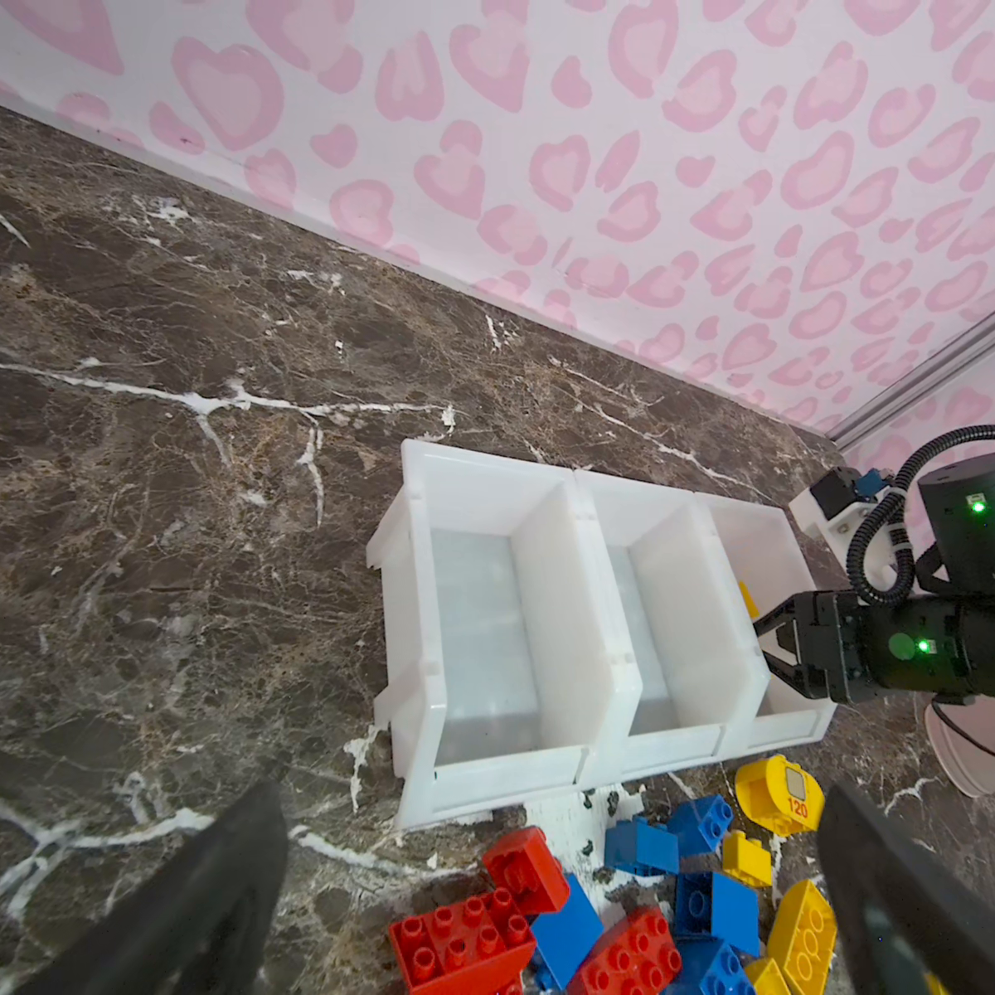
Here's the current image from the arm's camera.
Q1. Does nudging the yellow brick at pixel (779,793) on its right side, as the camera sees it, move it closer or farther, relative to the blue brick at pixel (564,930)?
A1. closer

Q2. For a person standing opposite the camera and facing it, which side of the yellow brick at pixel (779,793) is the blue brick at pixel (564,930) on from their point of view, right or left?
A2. right

